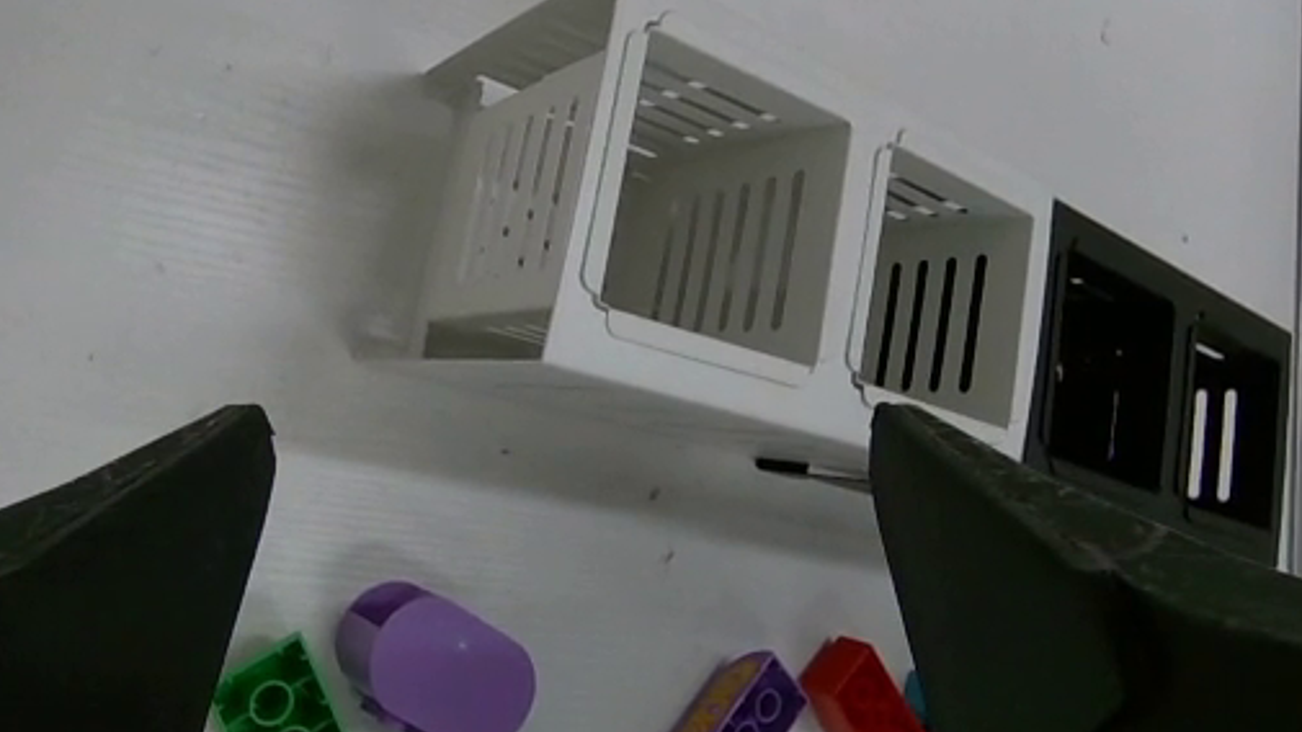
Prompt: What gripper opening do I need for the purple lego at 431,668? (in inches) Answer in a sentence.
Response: Measured across, the purple lego at 431,668 comes to 1.7 in.

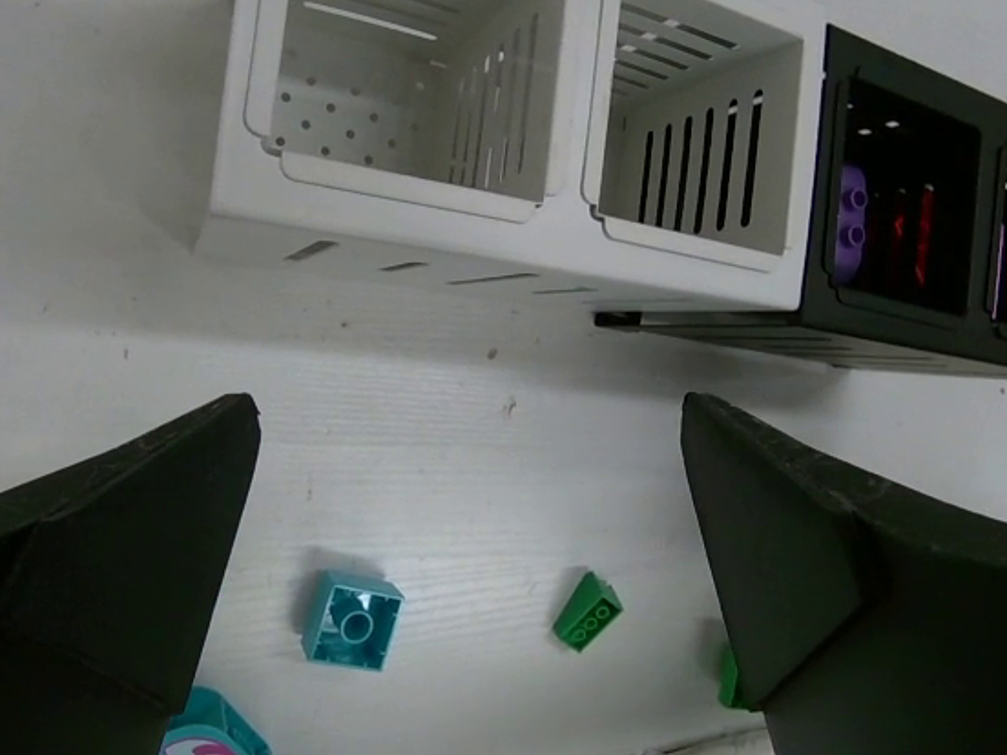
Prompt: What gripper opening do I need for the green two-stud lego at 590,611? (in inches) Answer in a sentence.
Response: Measured across, the green two-stud lego at 590,611 comes to 0.8 in.

